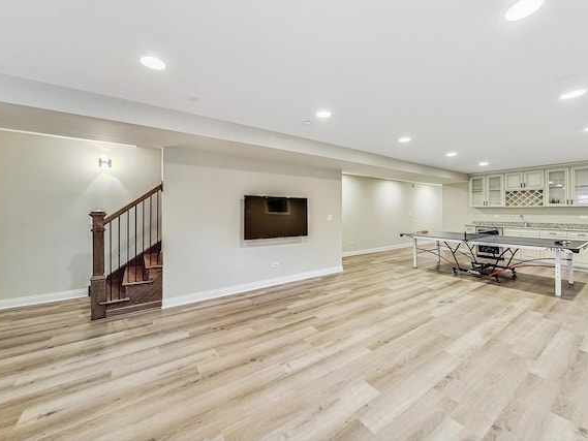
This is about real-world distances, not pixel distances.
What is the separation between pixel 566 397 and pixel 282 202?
13.0 feet

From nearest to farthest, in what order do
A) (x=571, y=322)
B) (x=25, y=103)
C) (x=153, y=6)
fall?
(x=153, y=6) → (x=25, y=103) → (x=571, y=322)

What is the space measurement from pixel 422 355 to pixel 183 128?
3.46m

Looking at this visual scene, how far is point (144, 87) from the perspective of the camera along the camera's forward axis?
95.0 inches

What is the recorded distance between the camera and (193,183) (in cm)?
392

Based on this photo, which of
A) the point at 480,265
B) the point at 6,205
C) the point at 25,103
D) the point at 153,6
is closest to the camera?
the point at 153,6

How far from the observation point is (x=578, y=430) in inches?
59.6

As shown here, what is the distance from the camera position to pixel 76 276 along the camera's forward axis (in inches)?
168

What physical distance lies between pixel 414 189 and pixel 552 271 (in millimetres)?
5083

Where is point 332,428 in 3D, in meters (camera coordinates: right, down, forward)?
(0.24, 1.30, 1.60)

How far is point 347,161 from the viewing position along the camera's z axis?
4.63m

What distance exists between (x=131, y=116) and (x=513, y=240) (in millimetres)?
6236

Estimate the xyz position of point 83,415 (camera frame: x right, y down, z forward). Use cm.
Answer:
(-141, 131, 177)

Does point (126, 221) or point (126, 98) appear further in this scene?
point (126, 221)

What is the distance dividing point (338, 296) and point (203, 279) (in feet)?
6.97

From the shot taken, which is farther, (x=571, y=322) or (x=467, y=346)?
(x=571, y=322)

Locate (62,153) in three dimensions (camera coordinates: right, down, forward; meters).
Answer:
(-3.62, -1.05, 4.15)

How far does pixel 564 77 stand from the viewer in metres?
2.12

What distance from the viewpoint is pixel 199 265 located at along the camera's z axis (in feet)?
13.1

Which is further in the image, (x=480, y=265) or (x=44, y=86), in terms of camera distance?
(x=480, y=265)

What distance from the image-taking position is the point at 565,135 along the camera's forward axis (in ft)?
12.3

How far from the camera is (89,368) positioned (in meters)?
2.31

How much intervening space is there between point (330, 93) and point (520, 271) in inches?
237
